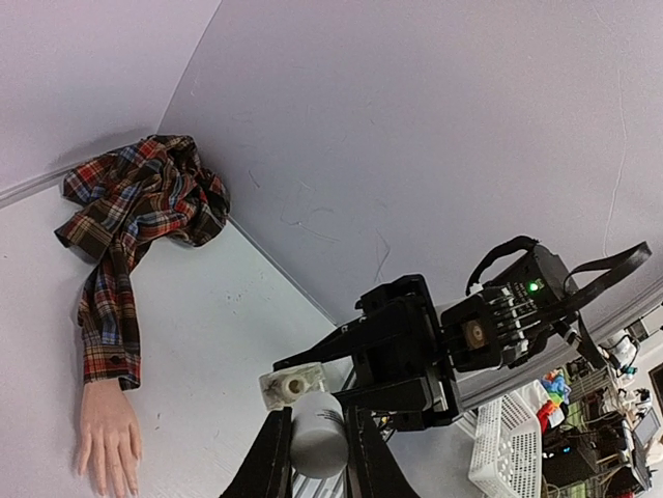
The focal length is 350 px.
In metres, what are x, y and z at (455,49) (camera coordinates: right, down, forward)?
(0.219, -0.319, 0.496)

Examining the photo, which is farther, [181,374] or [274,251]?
[274,251]

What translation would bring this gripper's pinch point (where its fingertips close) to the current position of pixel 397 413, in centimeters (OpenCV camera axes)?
(4.7, 5.7, 11.1)

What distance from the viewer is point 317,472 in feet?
0.25

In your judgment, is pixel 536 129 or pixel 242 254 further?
pixel 242 254

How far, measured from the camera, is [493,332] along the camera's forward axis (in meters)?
0.14

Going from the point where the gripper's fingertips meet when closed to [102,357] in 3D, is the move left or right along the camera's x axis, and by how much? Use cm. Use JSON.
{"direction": "left", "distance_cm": 31.0}

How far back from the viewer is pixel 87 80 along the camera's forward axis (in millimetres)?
497

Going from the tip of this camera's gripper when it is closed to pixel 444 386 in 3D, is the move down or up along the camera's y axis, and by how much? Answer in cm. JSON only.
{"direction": "down", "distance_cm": 3.8}

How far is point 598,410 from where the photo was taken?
7.751 ft

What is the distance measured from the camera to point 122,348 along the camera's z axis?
44.5cm

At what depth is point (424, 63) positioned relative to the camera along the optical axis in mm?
529

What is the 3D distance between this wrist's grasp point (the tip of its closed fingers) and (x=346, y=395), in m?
0.09

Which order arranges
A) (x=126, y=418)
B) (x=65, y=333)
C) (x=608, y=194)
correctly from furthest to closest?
(x=608, y=194) > (x=65, y=333) > (x=126, y=418)

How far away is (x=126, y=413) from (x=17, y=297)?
25.8cm

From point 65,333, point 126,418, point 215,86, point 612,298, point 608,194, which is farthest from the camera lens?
point 215,86

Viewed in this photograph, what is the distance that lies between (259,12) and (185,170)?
1.217 feet

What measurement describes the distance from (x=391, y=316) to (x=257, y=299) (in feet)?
1.80

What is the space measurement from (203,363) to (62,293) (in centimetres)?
26.9

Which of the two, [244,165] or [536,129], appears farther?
[244,165]

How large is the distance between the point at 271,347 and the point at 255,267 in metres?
0.19

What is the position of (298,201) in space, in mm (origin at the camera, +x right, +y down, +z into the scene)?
(-51, -87, 746)

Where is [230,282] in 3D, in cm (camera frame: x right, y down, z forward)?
(-18.8, 8.1, 69.8)

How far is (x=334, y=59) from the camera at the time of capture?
1.935 ft

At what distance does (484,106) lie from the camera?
1.695 ft

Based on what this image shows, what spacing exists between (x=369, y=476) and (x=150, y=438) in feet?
1.67

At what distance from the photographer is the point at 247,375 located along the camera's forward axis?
594 millimetres
